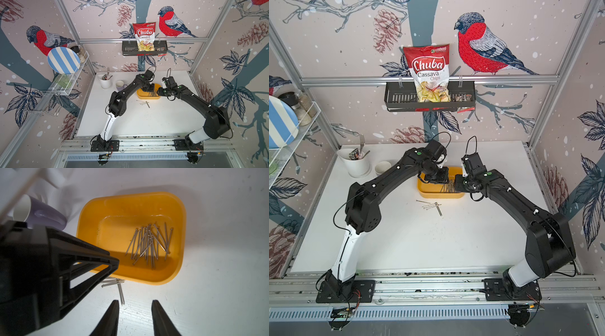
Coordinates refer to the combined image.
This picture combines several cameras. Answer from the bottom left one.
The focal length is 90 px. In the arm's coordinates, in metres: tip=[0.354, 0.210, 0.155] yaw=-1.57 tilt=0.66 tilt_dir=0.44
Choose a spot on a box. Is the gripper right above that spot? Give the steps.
Box: pixel (182, 241)
Spot straight below the gripper: (153, 281)
Gap right in the image ≈ 0.058 m
Gap up in the image ≈ 0.076 m
Image right, in the arm's axes = (cos(yaw), sin(yaw)) = (cos(-1.57), sin(-1.57)) = (0.001, -1.000)
Image up, in the arm's axes = (-sin(yaw), cos(yaw)) = (1.000, 0.001)
Move = gap right × image right + gap up × image up = 0.058 × (0.001, -1.000) + 0.076 × (1.000, 0.001) = (0.076, -0.058) m
New position = tip + move = (0.354, 0.210) + (0.076, -0.058) = (0.430, 0.152) m
Distance to move = √(0.076² + (-0.058)²) = 0.096 m
Lined up (within 0.02 m)? 0.096 ≥ 0.02, so no
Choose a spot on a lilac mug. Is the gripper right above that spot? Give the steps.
Lilac mug: pixel (48, 214)
Spot straight below the gripper: (153, 281)
Gap right in the image ≈ -0.286 m
Gap up in the image ≈ 0.167 m
Image right, in the arm's axes = (cos(yaw), sin(yaw)) = (cos(-1.57), sin(-1.57)) = (0.001, -1.000)
Image up, in the arm's axes = (-sin(yaw), cos(yaw)) = (1.000, 0.001)
Move = gap right × image right + gap up × image up = -0.286 × (0.001, -1.000) + 0.167 × (1.000, 0.001) = (0.167, 0.286) m
New position = tip + move = (0.354, 0.210) + (0.167, 0.286) = (0.521, 0.496) m
Distance to move = √(0.167² + 0.286²) = 0.331 m
Lined up (within 0.02 m)? 0.331 ≥ 0.02, so no
